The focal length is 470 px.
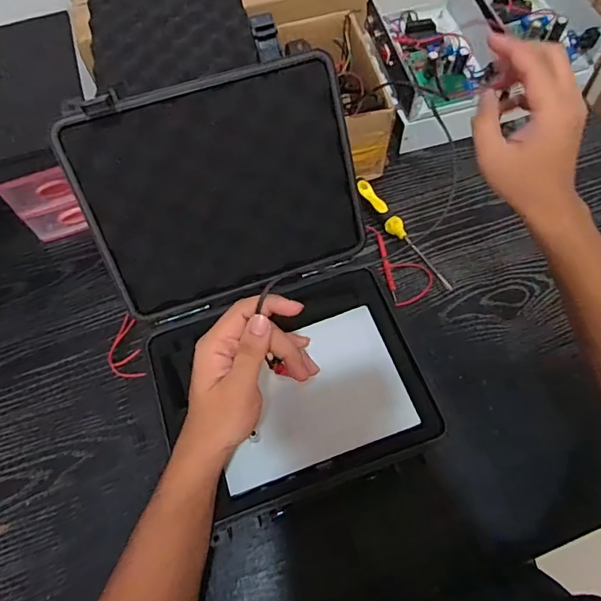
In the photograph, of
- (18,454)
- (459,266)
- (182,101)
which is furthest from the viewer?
(459,266)

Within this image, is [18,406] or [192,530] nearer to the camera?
[192,530]

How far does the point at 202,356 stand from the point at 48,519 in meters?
0.33

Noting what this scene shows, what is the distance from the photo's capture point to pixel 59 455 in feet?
1.82

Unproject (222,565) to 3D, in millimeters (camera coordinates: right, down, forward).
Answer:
(-83, 281, 499)

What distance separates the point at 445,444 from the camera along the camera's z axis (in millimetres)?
567

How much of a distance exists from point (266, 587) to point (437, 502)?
0.21m

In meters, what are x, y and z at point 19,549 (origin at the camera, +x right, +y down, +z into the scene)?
(-0.305, 0.270, 0.510)

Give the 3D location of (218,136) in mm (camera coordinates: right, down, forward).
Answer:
(-82, -165, 474)

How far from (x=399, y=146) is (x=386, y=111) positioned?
135mm

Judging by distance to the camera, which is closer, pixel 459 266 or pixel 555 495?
pixel 555 495

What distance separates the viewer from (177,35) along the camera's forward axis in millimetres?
586

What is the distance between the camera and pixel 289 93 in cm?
46.8

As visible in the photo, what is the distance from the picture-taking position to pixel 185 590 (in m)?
0.40

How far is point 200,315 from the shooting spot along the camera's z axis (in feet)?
1.72

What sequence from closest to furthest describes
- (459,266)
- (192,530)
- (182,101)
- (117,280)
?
1. (192,530)
2. (182,101)
3. (117,280)
4. (459,266)

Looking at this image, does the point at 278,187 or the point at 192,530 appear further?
the point at 278,187

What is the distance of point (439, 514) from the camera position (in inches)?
21.61

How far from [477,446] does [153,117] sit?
508 millimetres

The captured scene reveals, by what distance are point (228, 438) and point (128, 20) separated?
53.8cm

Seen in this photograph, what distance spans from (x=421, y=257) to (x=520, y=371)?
19.3cm

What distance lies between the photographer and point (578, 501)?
19.75 inches

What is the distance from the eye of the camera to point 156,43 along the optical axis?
58.0 cm
